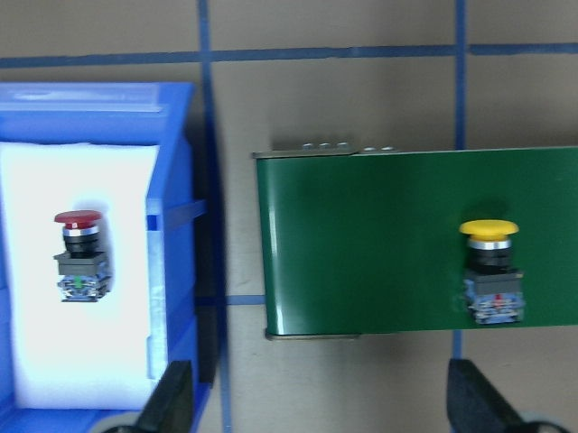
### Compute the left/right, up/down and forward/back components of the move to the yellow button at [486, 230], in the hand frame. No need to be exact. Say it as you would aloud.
Right by fourteen centimetres, up by three centimetres and forward by eighteen centimetres

